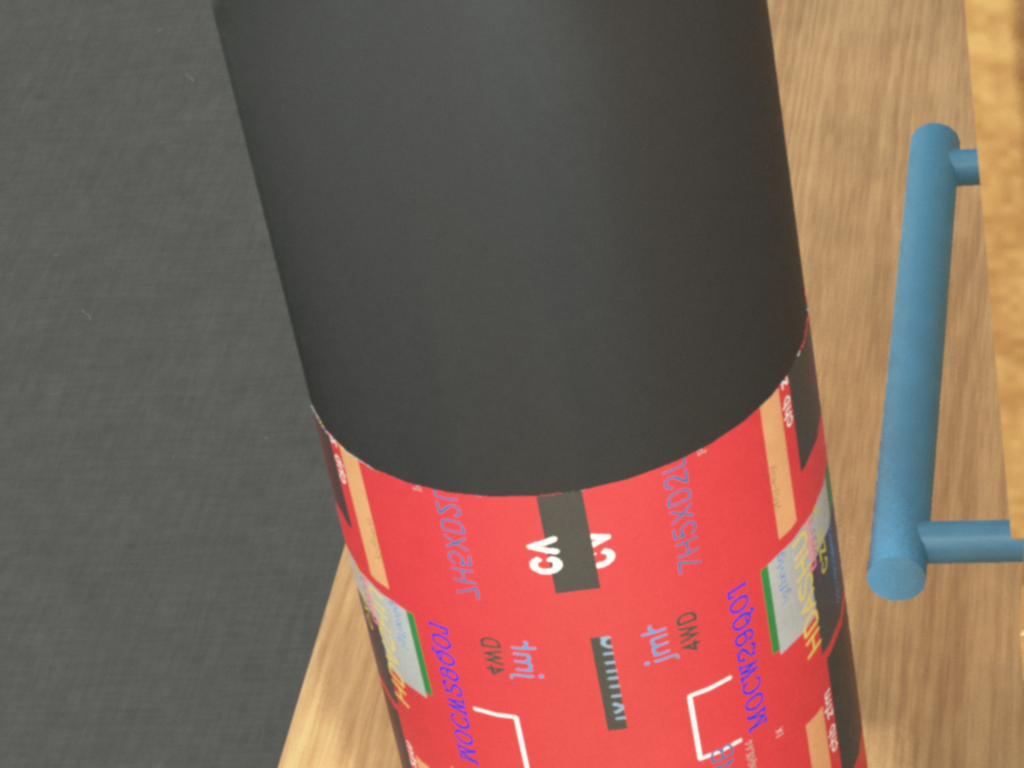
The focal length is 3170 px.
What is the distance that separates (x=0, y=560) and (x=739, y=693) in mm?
1639

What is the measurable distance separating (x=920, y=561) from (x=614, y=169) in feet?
0.438

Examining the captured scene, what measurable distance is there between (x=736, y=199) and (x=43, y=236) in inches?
78.67

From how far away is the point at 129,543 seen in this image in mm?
2135

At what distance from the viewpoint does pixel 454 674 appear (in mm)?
549

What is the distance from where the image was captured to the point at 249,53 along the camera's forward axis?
0.488 metres

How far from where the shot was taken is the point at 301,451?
2.186 meters

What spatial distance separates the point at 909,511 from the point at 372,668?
176 millimetres

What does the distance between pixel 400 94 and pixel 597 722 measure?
0.424 feet

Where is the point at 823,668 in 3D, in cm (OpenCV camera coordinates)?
(5.6, 5.1, 56.9)

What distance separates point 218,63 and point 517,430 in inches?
84.65

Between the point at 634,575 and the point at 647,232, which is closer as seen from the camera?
the point at 647,232

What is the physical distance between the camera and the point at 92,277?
240.1cm

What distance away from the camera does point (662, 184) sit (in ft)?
1.602

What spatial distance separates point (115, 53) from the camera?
105.04 inches

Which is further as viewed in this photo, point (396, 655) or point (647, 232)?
point (396, 655)

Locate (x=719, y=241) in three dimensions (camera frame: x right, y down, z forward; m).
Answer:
(0.033, -0.023, 0.502)

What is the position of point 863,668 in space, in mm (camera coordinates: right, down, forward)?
(77, 63, 699)

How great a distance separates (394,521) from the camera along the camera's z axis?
1.751 feet

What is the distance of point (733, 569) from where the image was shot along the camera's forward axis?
53.6cm
